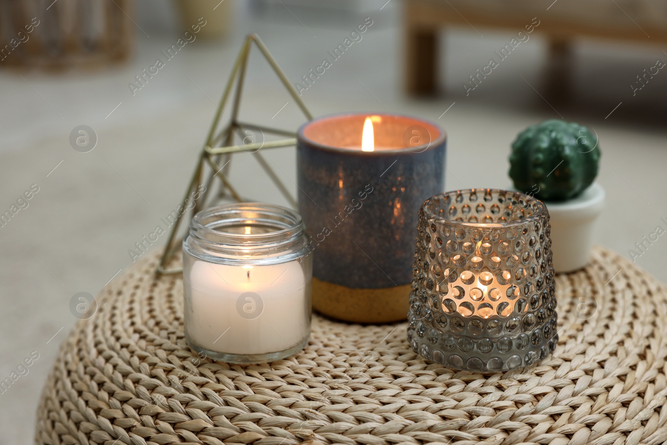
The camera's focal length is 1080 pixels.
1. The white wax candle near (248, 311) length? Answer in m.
0.065m
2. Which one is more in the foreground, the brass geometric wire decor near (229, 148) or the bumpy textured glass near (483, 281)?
The bumpy textured glass
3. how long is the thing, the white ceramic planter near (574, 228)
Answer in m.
0.058m
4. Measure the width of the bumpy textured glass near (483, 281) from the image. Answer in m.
0.072m
